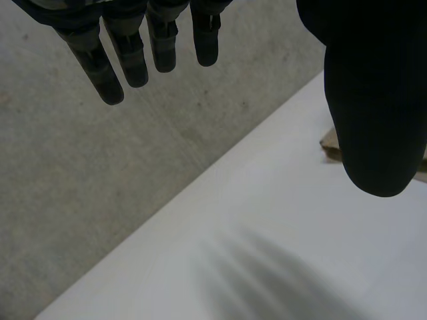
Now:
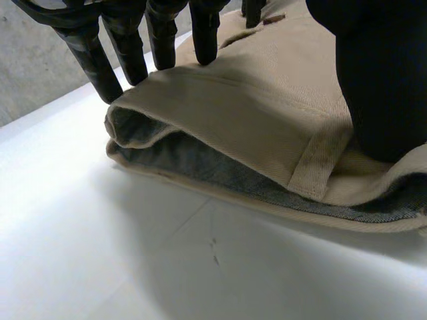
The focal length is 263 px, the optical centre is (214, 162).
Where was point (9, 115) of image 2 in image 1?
[203, 166]
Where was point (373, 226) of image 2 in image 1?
out of view
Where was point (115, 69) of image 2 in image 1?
[266, 120]
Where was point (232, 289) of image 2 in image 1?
out of view
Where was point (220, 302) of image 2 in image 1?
out of view
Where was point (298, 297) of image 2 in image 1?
out of view
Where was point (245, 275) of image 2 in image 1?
out of view
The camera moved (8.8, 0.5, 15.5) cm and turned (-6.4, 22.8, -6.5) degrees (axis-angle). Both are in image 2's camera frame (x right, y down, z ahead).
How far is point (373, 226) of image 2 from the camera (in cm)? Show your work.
In image 1: out of view, so can't triangulate
Depth ≈ 8.8 cm
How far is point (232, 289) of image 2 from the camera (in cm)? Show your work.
In image 1: out of view, so can't triangulate
Depth ≈ 8.6 cm
